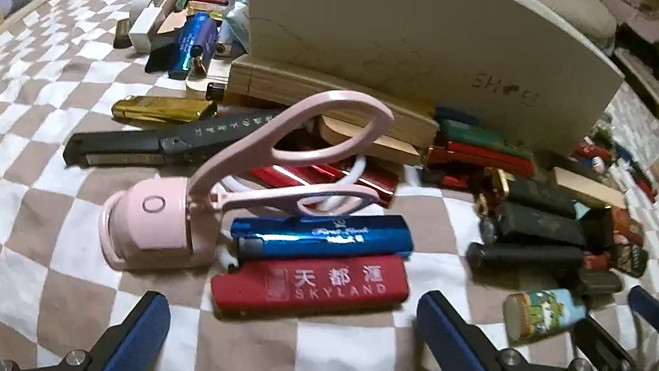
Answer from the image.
In camera coordinates, the blue lighter near (322,238) has a depth of 4.8 in.
At full length, the blue lighter near (322,238) measures close to 3.1 in.
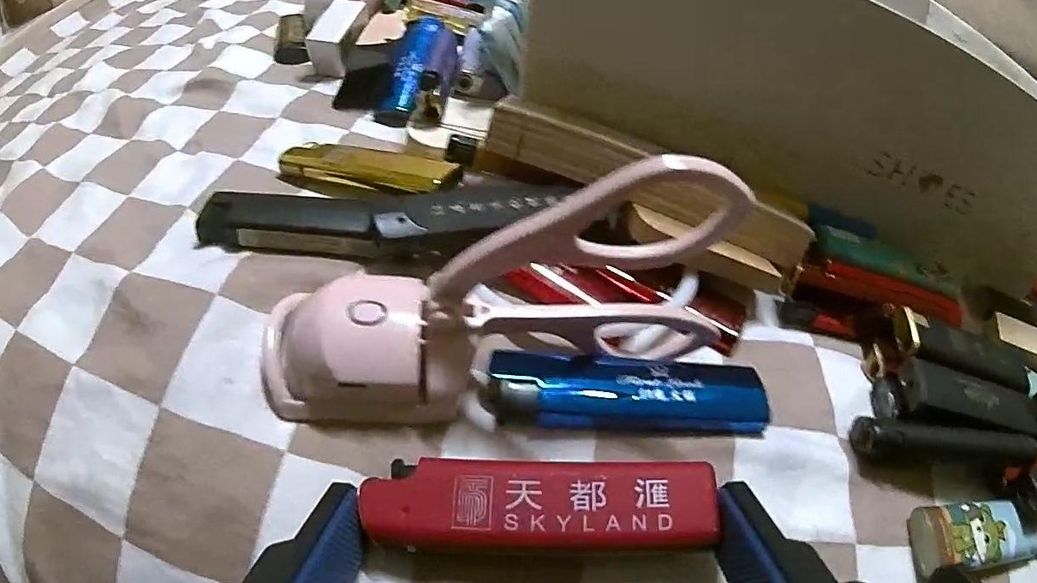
In camera coordinates, the glossy red lighter near (539,505) has a depth of 4.2 in.
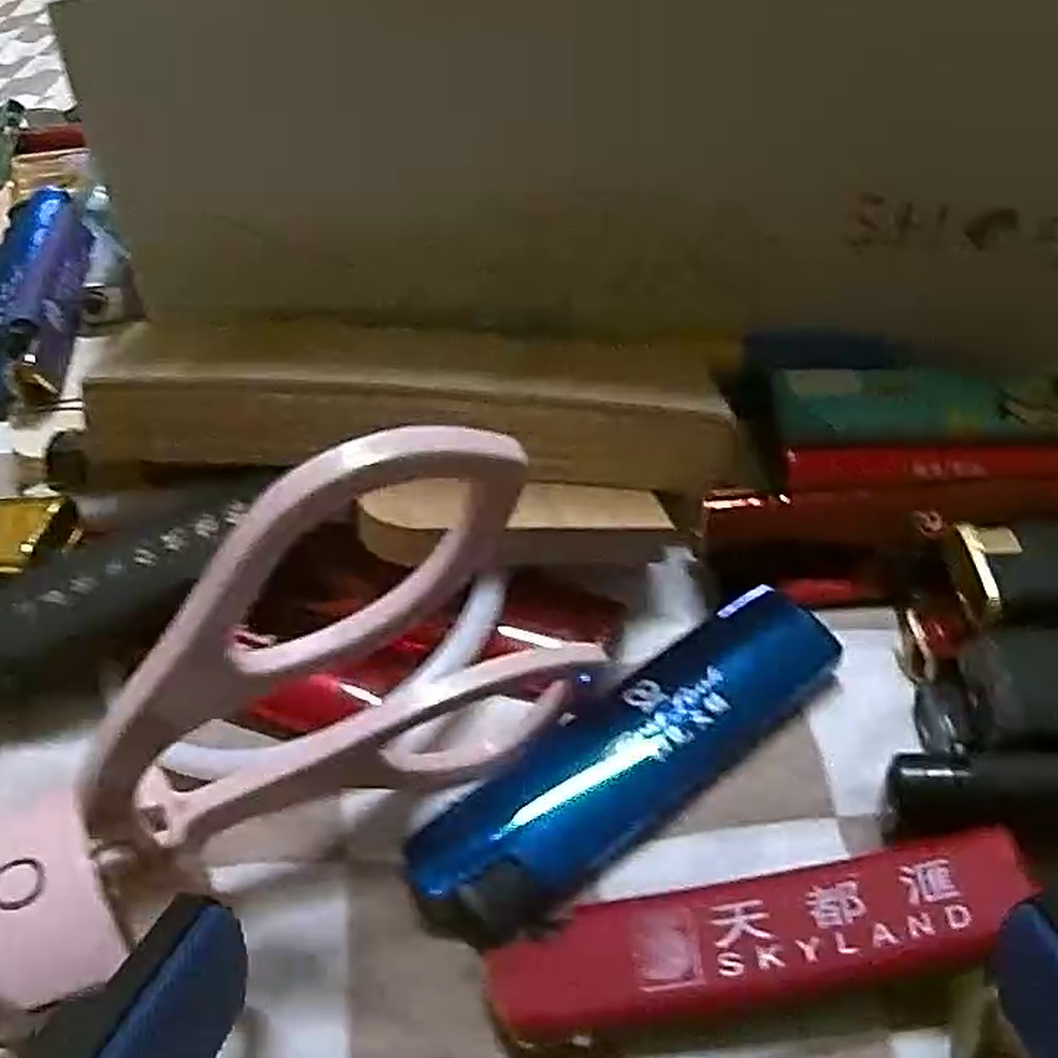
In camera coordinates, the white cardboard box near (622,125) has a depth of 5.7 in.
